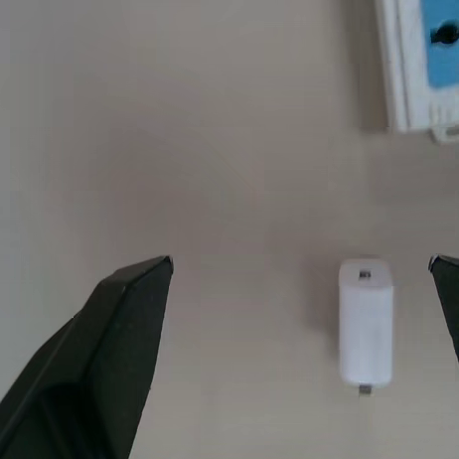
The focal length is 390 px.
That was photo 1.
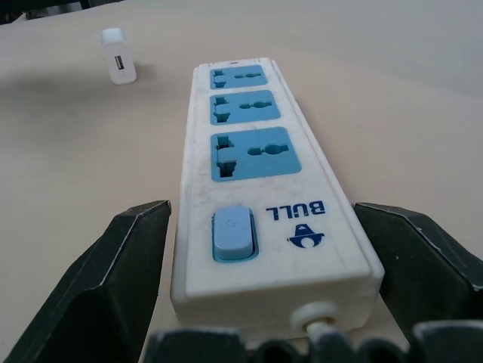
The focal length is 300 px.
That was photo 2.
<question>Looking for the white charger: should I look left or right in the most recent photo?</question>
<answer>left</answer>
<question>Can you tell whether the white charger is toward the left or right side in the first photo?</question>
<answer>right</answer>
